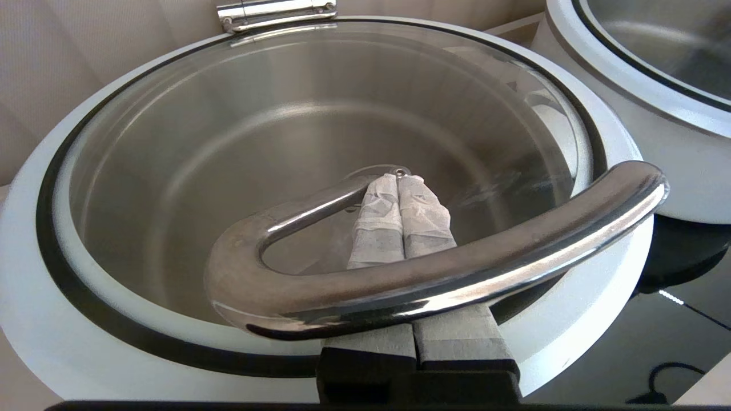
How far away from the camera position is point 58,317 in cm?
12.3

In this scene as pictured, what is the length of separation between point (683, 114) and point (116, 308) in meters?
0.396

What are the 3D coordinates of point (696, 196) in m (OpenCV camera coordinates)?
(0.301, -0.014, 0.338)

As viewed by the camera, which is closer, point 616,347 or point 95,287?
point 95,287

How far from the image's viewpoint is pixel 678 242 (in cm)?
36.6

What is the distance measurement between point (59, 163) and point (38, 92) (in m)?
0.224

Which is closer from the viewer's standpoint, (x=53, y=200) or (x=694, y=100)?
(x=53, y=200)

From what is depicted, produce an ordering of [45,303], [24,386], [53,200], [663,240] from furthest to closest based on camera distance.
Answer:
[663,240], [24,386], [53,200], [45,303]

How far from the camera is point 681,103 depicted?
0.985 ft

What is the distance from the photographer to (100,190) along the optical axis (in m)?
0.201

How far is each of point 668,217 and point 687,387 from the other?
0.165 m

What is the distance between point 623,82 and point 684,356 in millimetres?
236

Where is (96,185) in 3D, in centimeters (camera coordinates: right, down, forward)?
(-14.7, -1.4, 19.9)

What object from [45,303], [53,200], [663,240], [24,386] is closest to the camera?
[45,303]

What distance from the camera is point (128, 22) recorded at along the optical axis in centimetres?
33.4

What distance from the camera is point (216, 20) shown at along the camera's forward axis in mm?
370

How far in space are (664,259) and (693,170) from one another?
0.293 ft

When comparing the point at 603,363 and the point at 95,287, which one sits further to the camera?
the point at 603,363

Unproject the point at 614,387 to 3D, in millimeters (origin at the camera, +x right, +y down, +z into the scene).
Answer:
(196, 140, 292)

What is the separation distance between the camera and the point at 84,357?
113 millimetres

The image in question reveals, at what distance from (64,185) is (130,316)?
98 millimetres

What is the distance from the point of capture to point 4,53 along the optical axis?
0.306m

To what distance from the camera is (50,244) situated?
0.492 ft
